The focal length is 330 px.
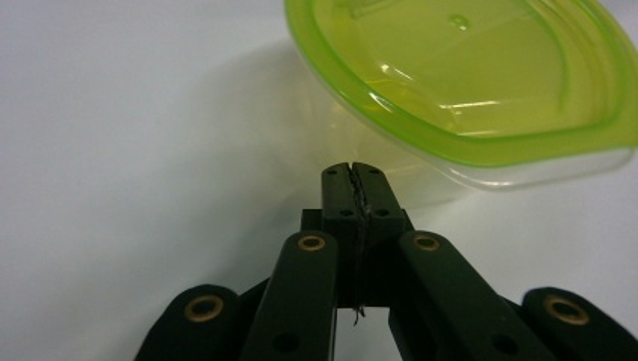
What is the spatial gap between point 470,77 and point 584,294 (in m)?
0.107

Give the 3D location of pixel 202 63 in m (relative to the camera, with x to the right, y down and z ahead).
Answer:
(-0.056, -0.056, 0.155)

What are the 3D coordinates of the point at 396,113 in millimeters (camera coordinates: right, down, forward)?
(29, -26, 124)

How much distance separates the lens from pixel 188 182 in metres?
0.126

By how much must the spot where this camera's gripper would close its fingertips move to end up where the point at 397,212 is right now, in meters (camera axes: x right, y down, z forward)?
(0.010, 0.000, -0.034)

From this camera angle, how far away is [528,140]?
0.142 metres

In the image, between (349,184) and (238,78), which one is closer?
(349,184)

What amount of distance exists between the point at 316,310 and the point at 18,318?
0.337 feet

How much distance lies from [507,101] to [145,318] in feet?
0.591

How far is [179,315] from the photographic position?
5.6 cm

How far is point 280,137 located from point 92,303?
88 millimetres

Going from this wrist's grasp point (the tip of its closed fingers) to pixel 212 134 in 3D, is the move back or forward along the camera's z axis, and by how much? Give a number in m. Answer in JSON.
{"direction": "forward", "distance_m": 0.024}

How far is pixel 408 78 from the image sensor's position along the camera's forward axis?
158 mm

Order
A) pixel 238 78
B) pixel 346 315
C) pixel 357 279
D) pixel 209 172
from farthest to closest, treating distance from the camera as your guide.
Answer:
pixel 238 78
pixel 209 172
pixel 346 315
pixel 357 279

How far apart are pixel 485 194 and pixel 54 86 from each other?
186mm

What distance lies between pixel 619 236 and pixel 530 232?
0.041m

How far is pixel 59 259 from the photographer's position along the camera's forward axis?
0.351ft

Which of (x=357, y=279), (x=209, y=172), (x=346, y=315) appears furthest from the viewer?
(x=209, y=172)

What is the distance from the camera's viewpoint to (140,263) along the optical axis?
0.110 meters

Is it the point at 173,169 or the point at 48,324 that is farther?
the point at 173,169

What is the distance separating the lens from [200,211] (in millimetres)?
121

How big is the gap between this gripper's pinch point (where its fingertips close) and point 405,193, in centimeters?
2.5

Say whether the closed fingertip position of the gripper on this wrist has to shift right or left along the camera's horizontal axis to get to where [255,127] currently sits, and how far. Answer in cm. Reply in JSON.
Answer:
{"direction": "left", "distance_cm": 3.7}

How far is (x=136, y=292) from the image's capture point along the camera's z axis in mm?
105

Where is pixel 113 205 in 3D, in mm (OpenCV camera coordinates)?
(-75, 9, 118)

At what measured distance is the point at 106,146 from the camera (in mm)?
129

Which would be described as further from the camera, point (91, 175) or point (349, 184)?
point (91, 175)
